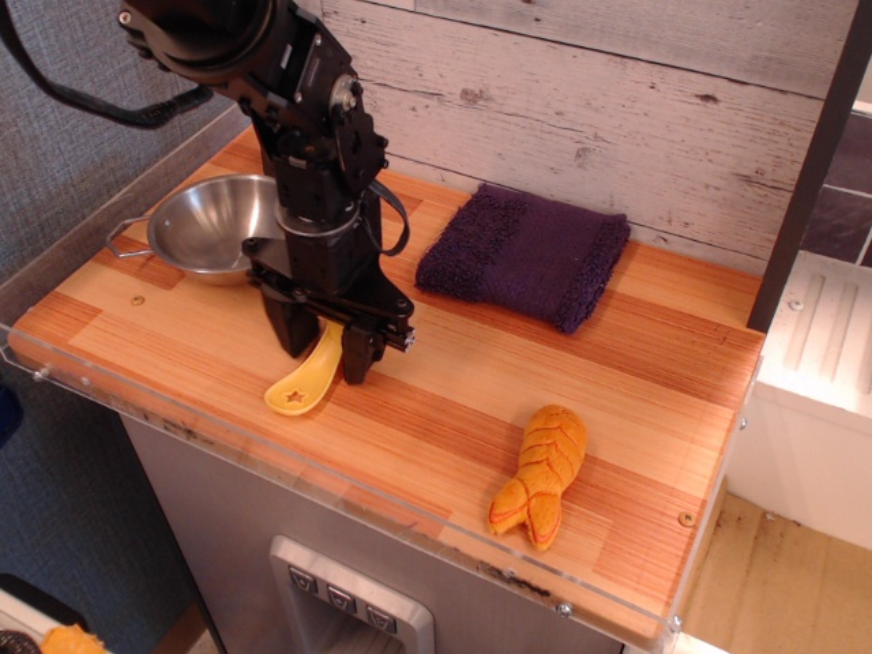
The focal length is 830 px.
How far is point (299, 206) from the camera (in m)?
0.38
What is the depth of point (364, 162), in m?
0.38
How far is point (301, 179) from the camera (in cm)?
36.9
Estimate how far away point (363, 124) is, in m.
0.36
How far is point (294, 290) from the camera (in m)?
0.45
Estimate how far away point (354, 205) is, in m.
0.40
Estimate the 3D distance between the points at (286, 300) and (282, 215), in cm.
6.6
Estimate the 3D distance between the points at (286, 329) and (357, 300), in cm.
6.0
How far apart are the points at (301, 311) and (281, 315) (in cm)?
1.9
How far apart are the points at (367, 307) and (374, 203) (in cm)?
5.2
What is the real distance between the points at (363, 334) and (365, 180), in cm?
8.1
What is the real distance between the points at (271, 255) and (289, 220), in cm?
5.4
